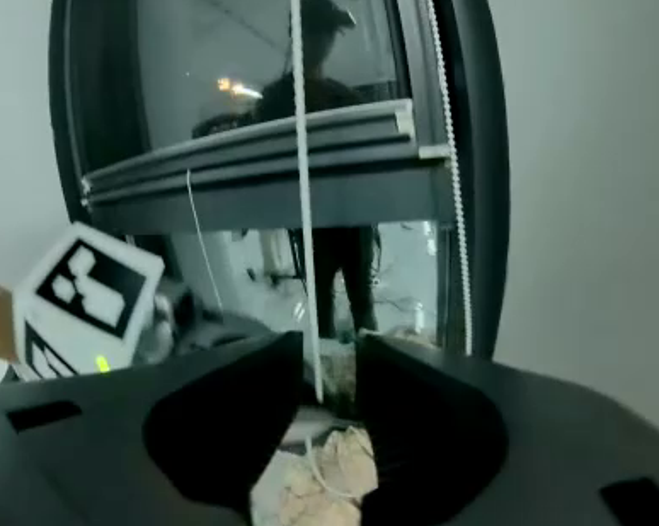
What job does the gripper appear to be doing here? Probably operating the window blind
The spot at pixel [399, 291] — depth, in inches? 19.9
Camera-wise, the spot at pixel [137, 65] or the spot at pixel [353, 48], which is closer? spot at pixel [353, 48]
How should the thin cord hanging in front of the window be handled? Grip it lightly and pull gently
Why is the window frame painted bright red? The window frame isn't red; it's dark grey or black.
